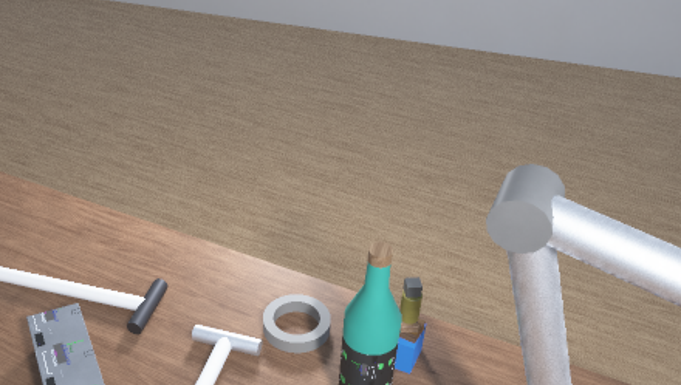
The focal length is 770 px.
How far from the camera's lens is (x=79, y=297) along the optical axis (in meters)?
1.261

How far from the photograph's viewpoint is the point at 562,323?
2.432ft

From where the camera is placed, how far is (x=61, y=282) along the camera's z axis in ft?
4.159

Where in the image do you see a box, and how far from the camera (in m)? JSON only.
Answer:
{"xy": [70, 373], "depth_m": 1.048}

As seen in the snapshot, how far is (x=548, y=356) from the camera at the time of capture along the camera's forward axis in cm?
74.9

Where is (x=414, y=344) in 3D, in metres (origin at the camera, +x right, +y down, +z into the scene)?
(0.110, 0.229, 1.159)

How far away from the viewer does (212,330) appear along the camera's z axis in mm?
1198

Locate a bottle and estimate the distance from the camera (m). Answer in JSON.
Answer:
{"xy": [369, 344], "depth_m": 1.000}

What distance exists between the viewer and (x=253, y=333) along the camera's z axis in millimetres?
1234

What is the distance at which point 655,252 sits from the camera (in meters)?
0.637

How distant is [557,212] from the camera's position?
66.5cm
